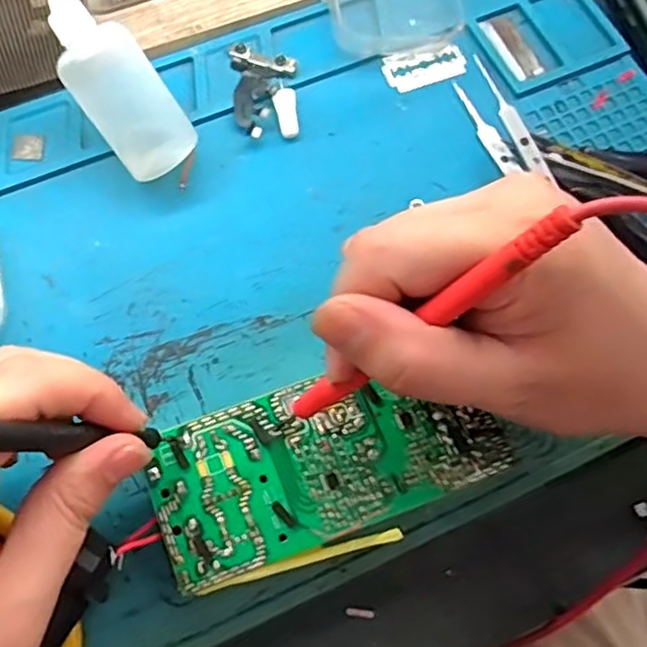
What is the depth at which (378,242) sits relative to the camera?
193 mm

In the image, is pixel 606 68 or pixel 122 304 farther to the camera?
pixel 606 68

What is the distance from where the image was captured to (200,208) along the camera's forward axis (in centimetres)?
29.7

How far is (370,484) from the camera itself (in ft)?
0.85

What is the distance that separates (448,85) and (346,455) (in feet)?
0.64

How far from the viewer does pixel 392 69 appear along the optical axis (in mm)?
339

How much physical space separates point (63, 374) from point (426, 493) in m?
0.14

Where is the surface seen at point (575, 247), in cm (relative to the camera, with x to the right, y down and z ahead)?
(6.2, -2.1, 18.7)

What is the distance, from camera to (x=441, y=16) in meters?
0.34

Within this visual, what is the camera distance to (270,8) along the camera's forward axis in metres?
0.34

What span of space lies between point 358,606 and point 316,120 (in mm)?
214

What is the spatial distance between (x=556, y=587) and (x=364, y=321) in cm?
15.9

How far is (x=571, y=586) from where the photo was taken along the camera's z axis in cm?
28.8

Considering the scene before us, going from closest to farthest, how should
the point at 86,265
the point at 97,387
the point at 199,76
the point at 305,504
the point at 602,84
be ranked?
the point at 97,387, the point at 305,504, the point at 86,265, the point at 199,76, the point at 602,84

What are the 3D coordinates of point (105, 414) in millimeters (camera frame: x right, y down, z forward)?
(-67, 27, 193)

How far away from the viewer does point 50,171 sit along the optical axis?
0.932ft

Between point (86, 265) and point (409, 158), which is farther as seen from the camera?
point (409, 158)

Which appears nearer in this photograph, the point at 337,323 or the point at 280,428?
the point at 337,323

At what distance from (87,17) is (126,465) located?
7.05 inches

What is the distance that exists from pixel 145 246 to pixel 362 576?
0.16 m

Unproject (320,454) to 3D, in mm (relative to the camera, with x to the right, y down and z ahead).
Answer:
(-4, 48, 257)

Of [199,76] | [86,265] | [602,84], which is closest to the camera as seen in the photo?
[86,265]

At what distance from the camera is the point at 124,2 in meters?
0.32
